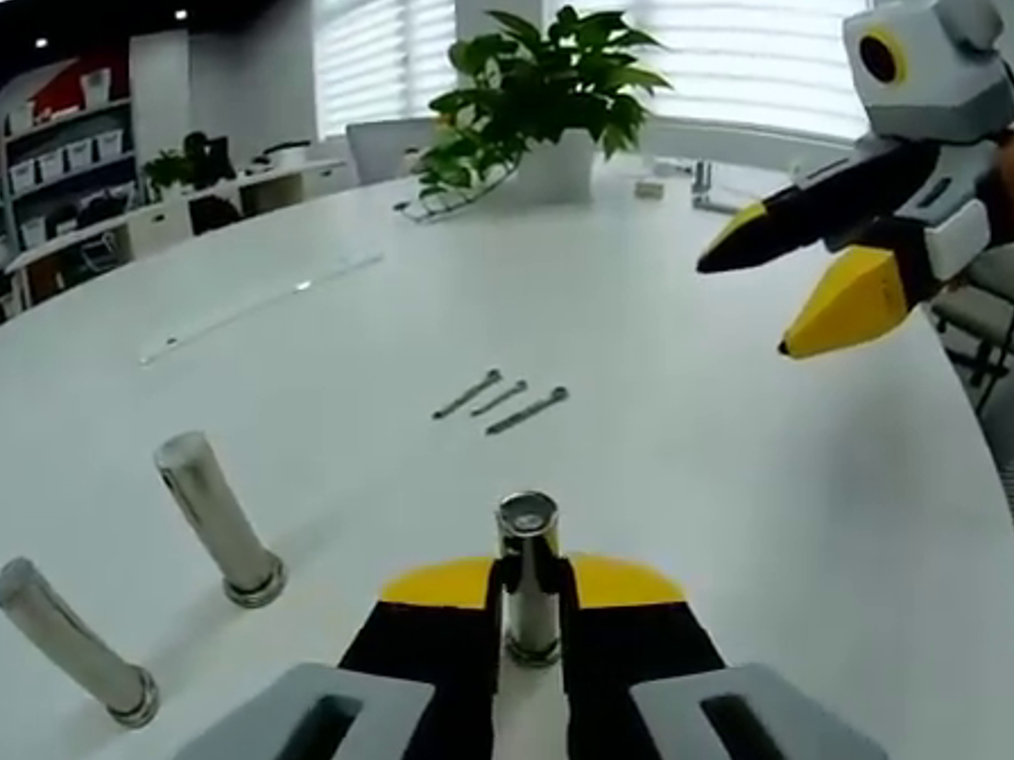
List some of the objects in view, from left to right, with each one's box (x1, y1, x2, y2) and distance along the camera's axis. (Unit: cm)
- green potted plant: [145, 149, 192, 199], 244.1 cm
- computer monitor: [183, 131, 235, 190], 285.2 cm
- gray mesh chair: [346, 118, 437, 185], 153.5 cm
- green potted plant: [416, 5, 670, 201], 70.8 cm

